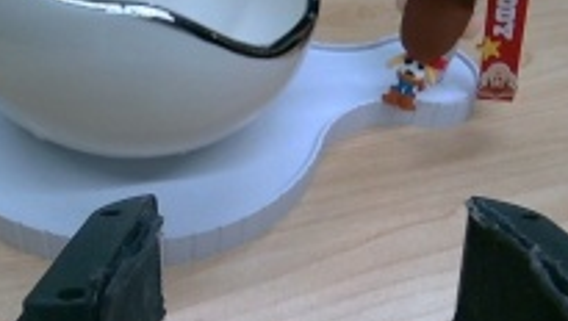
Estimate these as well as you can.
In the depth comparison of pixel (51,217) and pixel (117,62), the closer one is pixel (117,62).
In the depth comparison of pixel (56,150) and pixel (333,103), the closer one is pixel (56,150).
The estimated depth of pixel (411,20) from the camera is 0.251 metres.
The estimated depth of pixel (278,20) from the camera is 0.248 metres.
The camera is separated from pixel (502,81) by 0.283 metres.
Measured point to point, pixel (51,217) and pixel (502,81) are 0.205 metres apart.
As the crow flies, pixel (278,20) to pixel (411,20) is 0.054 metres.
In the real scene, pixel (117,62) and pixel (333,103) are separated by 0.129 metres, point to point.
